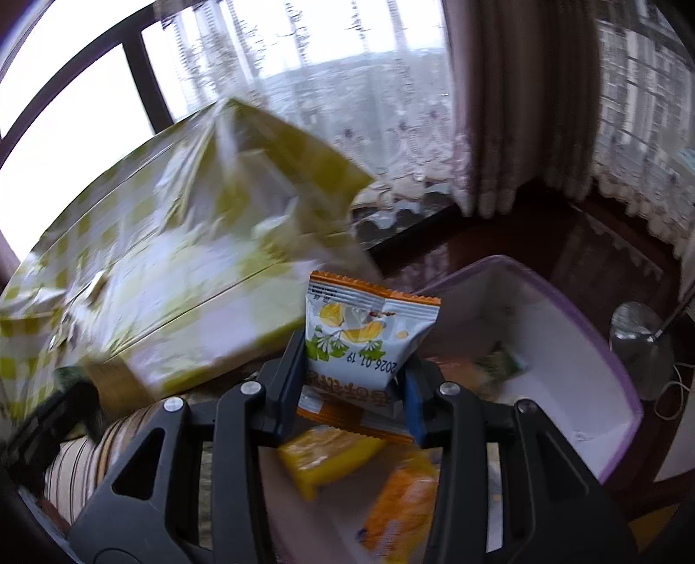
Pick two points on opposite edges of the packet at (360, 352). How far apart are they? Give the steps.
Physical size ≈ 5.1 cm
Edges: (349, 402), (376, 285)
Size in the image = √((376 - 349)² + (402 - 285)²) = 120 px
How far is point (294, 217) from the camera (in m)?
0.263
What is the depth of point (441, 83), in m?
0.726
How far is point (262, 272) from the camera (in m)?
0.261
